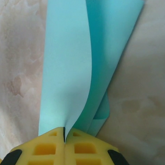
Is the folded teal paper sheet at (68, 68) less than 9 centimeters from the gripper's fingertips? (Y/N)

Y

